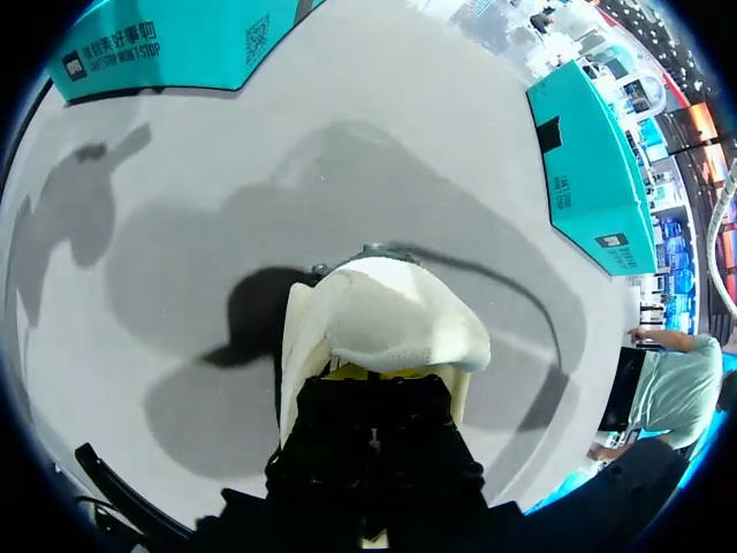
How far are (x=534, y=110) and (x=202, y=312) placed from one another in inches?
21.00

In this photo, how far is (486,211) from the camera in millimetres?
225

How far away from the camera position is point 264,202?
157 mm

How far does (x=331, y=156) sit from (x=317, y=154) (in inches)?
0.43

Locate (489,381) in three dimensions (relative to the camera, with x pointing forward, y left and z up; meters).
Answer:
(0.210, -0.119, -0.119)

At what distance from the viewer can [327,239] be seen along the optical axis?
0.557 feet

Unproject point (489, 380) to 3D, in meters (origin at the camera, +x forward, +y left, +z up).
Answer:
(0.209, -0.118, -0.118)

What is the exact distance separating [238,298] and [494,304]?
0.727 feet

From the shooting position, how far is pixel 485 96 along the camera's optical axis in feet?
0.853

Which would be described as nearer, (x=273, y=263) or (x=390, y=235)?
(x=273, y=263)

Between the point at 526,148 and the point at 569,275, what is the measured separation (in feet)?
0.657

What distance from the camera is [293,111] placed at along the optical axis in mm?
168

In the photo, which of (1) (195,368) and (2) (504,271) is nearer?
(1) (195,368)

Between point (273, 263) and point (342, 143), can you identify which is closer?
point (273, 263)

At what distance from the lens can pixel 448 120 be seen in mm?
225

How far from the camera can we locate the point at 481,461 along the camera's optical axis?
0.663 ft

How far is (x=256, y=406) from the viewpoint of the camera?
0.140 meters

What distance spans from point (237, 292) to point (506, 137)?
346mm

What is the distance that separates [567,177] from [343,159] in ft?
0.988

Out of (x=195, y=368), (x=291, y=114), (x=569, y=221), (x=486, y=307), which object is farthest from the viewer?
(x=569, y=221)

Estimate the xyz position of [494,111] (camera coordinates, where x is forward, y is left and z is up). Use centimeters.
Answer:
(26.1, -16.8, 21.5)

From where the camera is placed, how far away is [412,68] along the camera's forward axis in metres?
0.220

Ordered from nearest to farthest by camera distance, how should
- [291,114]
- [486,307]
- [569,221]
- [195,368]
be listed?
1. [195,368]
2. [291,114]
3. [486,307]
4. [569,221]
